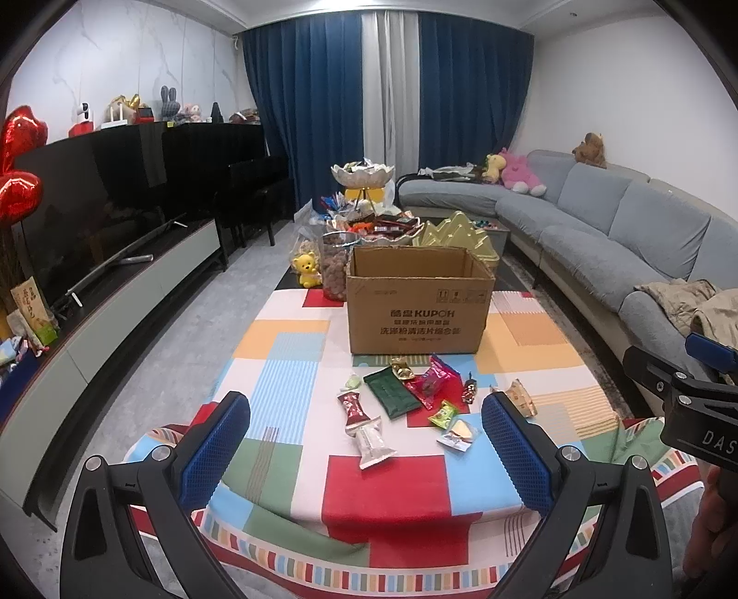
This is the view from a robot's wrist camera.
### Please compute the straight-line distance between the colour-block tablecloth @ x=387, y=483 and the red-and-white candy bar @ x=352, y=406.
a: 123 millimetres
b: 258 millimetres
a

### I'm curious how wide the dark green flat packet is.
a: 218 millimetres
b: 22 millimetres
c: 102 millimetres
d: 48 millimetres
d

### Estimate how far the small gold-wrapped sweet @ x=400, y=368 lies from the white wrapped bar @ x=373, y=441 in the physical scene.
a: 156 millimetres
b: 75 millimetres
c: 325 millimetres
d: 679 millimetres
a

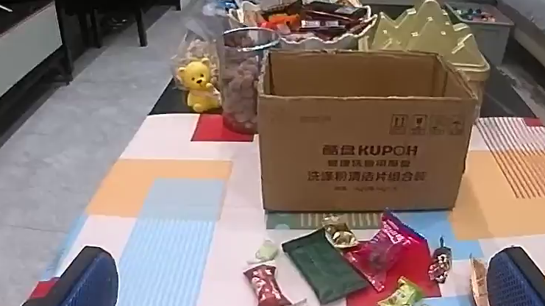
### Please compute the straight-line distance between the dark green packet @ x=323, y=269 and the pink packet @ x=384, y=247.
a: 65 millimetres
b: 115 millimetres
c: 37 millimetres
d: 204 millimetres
a

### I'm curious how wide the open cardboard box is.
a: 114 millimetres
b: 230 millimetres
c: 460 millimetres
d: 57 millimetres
b

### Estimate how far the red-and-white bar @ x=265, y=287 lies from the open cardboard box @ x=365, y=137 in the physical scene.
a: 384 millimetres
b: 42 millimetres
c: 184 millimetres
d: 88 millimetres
c

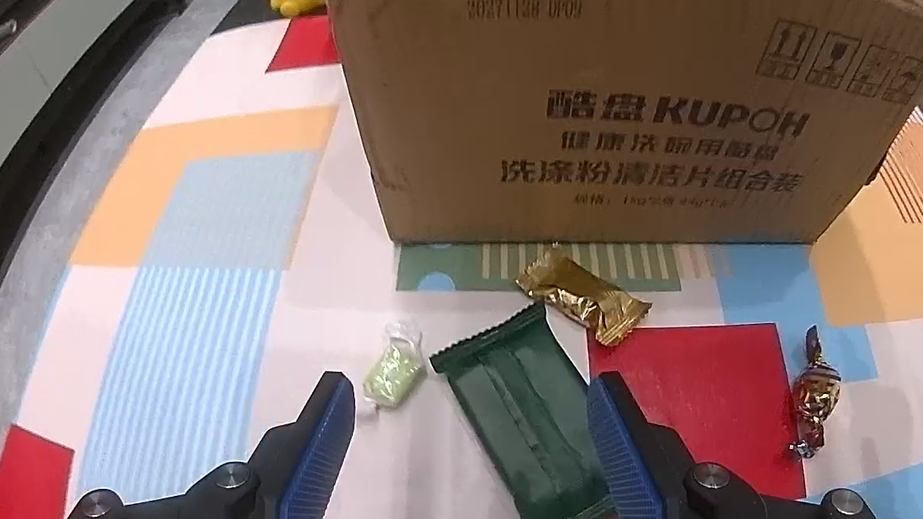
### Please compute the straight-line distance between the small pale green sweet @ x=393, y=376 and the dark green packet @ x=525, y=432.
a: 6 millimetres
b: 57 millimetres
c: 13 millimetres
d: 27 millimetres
b

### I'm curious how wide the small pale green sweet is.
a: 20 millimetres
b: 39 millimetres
a

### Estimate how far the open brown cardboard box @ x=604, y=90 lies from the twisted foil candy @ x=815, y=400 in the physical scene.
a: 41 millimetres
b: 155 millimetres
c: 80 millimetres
b

